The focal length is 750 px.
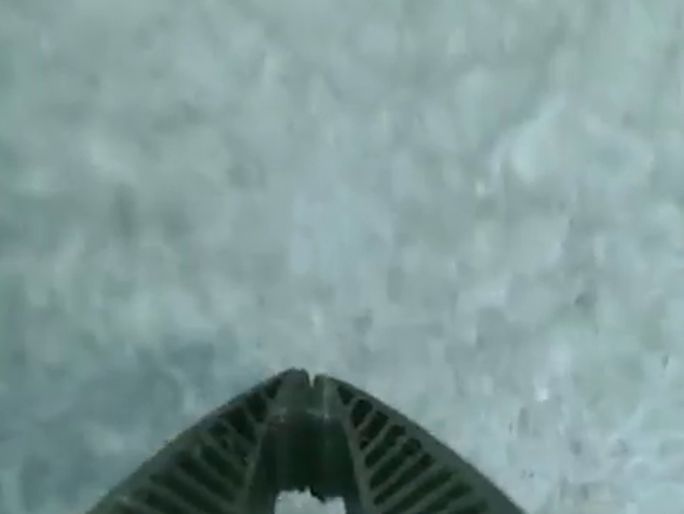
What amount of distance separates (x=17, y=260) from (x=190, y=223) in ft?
0.13

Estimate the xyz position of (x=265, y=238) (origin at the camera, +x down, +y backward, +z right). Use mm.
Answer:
(-4, -177, -18)

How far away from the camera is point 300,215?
17.8 cm

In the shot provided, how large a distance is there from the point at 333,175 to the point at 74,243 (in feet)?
0.21

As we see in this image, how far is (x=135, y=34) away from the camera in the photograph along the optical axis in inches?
7.68

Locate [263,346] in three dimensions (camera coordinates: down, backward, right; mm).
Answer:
(20, -169, -18)

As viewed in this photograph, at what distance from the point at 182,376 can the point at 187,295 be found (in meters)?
0.02

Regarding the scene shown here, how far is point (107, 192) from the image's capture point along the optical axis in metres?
0.18

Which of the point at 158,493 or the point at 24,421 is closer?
the point at 158,493

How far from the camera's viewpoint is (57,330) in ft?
0.57

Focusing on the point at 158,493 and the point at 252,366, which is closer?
the point at 158,493

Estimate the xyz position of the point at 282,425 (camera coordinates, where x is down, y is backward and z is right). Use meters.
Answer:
(0.026, -0.115, -0.009)

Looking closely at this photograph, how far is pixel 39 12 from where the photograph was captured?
0.20 meters

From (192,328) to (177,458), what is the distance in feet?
0.22

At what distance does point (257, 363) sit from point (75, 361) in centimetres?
4.1

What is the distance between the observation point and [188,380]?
16.8 cm

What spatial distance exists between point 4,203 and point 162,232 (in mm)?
39

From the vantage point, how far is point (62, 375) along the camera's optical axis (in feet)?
0.56

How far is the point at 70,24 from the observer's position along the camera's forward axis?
0.646ft

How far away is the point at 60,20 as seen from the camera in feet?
0.65
